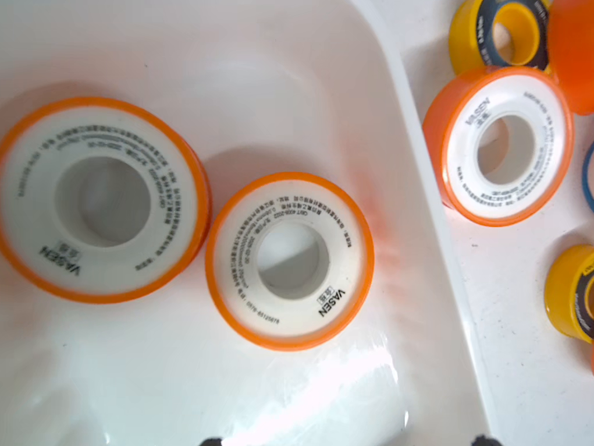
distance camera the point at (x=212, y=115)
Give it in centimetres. approx. 18.2 centimetres
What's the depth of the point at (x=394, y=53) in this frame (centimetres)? approx. 12.8 centimetres
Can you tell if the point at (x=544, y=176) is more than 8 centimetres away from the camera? yes
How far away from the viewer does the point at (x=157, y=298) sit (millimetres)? approx. 182 millimetres
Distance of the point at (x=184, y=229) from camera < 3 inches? no
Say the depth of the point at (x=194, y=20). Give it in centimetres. approx. 15.5 centimetres
